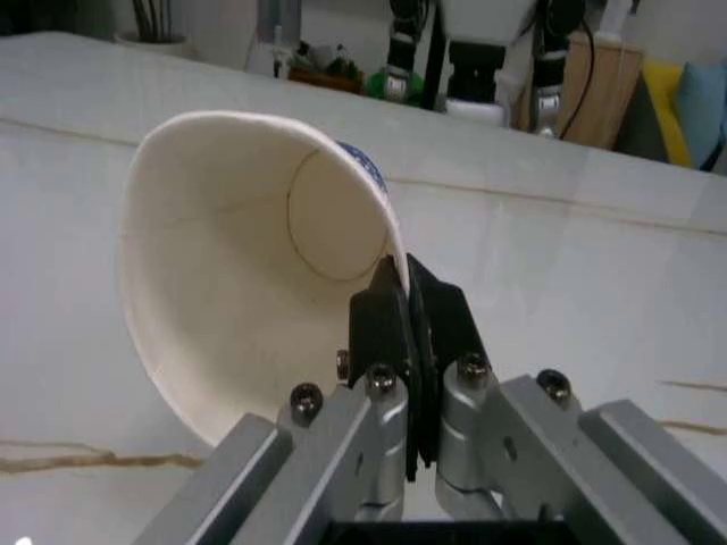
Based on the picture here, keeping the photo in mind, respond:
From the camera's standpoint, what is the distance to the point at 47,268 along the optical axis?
26.1 cm

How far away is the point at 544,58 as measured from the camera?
689 mm

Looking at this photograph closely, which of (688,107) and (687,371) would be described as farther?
(688,107)

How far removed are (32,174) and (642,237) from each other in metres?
0.62

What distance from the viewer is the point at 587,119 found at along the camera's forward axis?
5.638 ft

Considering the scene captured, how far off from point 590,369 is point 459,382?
0.702 ft

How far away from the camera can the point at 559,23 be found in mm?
655

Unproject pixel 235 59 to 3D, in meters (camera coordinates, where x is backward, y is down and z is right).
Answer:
(-2.268, -0.994, -0.769)

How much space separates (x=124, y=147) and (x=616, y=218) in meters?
0.56

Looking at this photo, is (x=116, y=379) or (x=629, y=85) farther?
(x=629, y=85)

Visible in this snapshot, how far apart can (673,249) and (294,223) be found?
0.41 metres

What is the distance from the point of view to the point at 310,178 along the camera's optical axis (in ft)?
0.57

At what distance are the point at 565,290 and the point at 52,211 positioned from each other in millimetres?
440

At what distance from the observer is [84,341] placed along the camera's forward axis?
0.22 metres

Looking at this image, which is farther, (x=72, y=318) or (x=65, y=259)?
(x=65, y=259)

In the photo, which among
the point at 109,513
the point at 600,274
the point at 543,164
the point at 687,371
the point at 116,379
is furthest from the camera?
the point at 543,164

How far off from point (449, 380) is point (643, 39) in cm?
231.5

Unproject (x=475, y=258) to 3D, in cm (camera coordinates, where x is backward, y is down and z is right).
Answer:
(-33.1, -1.0, 10.4)

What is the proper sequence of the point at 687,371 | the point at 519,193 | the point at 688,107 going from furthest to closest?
the point at 688,107 → the point at 519,193 → the point at 687,371

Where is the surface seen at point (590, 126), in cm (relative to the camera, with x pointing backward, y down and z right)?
(-173.1, -52.3, 109.3)

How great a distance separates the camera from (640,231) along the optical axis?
1.334 feet

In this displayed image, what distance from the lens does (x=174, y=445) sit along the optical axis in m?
0.18

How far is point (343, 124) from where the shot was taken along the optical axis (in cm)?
53.8
